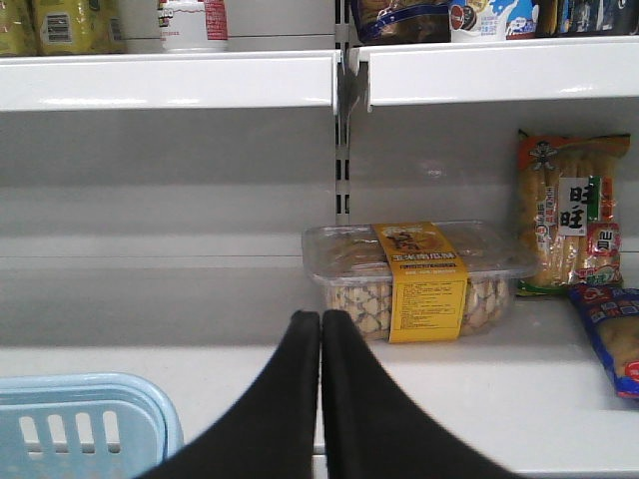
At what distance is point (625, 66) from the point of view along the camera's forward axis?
257 millimetres

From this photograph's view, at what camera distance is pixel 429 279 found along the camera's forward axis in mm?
476

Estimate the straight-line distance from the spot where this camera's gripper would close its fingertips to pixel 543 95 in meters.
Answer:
0.21

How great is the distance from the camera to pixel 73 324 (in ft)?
1.94

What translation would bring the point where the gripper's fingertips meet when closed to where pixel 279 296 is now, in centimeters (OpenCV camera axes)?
(-5.2, 6.2, 51.9)

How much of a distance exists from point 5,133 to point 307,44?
16.97 inches

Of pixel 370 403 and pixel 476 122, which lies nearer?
pixel 370 403

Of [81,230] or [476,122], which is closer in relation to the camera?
[476,122]

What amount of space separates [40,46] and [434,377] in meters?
0.52

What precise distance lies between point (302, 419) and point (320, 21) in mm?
605

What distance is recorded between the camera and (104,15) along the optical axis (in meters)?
0.55

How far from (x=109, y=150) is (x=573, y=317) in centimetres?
62.6

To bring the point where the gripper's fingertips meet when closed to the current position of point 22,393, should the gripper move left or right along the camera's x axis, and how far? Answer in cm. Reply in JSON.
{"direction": "left", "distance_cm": 19.1}

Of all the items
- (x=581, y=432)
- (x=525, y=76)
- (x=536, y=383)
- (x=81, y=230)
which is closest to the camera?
(x=525, y=76)

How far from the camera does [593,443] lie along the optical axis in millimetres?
386

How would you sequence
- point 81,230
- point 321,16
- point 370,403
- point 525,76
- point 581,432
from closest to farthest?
point 370,403 < point 525,76 < point 581,432 < point 321,16 < point 81,230

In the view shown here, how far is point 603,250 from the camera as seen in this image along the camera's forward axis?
0.59 meters

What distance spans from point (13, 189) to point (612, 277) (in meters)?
0.81

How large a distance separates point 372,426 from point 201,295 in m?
0.60

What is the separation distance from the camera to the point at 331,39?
61.2 cm

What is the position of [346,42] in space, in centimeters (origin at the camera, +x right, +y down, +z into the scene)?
(3.5, -23.1, 61.3)

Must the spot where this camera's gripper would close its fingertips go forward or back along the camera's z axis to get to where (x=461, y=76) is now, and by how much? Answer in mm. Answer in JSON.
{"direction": "forward", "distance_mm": 142}

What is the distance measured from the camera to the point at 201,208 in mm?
698

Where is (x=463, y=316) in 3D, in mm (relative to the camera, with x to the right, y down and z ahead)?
(148, 92, 504)

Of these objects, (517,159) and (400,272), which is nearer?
(400,272)

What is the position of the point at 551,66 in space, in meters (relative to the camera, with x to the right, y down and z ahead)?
(0.123, -0.085, 0.259)

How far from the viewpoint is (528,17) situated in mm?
381
